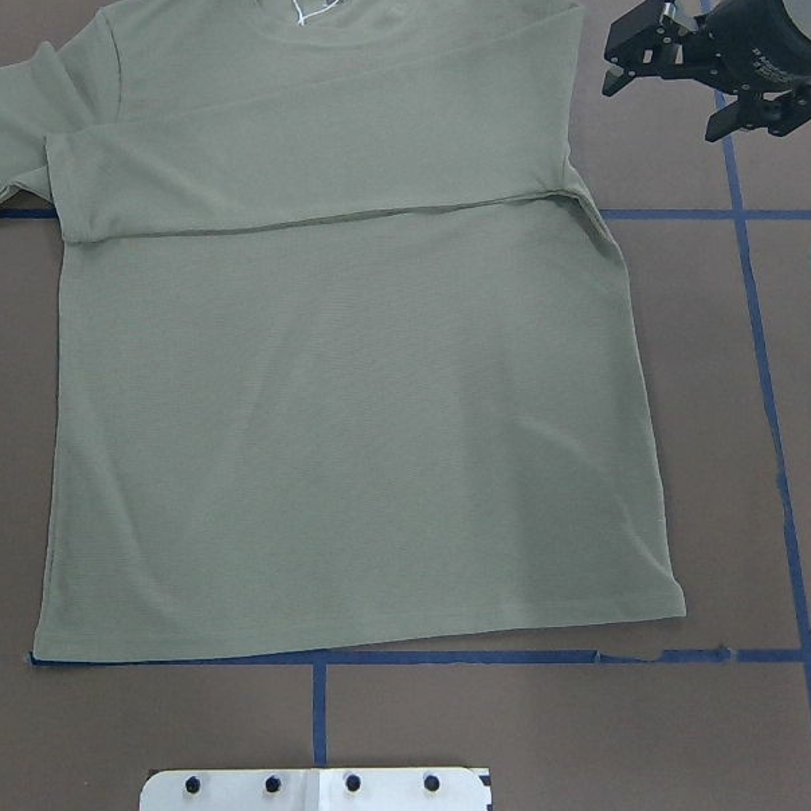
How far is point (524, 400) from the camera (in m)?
0.831
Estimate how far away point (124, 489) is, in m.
0.799
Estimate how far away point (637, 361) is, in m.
0.842
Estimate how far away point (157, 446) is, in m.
0.815
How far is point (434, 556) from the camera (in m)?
0.783
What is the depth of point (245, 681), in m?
0.751
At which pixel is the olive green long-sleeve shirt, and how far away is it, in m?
(340, 359), 0.850 m
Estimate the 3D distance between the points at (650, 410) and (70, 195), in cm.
56.5
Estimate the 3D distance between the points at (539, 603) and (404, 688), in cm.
12.9
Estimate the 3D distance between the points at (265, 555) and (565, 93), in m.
0.532
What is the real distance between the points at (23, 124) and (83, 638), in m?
0.491
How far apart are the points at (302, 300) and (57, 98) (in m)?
0.326
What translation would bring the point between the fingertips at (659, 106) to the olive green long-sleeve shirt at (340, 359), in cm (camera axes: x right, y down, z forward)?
-24.6, 19.8, 13.0
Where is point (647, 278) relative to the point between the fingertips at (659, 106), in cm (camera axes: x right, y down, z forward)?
4.3, 12.4, 16.2
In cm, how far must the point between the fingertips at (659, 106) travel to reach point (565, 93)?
22.4
